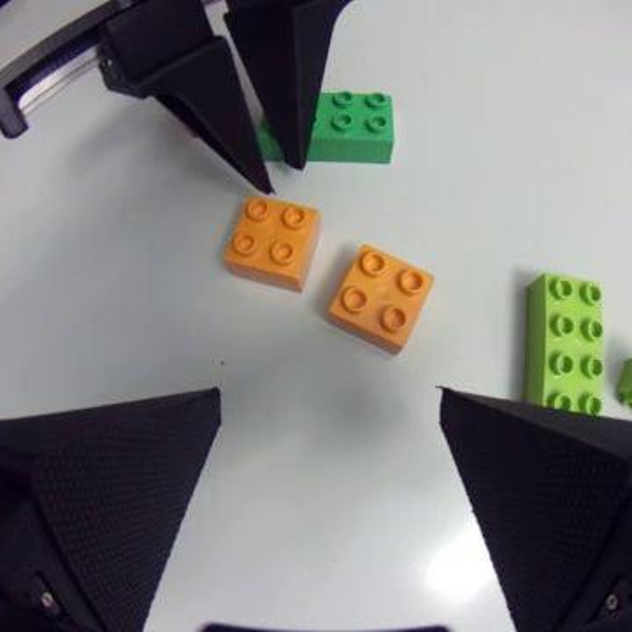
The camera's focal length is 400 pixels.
Between saying the green brick located at (564,297) is on the photo's right and saying it is on the photo's left, which is accurate, the second or the first?
(1) the first
(2) the second
Answer: 1
Suppose an object were set at the exact midpoint of the green brick located at (564,297) and the orange brick located at (383,288). Would it show up left of the green brick located at (564,297) in the image?
(1) no
(2) yes
Answer: 2
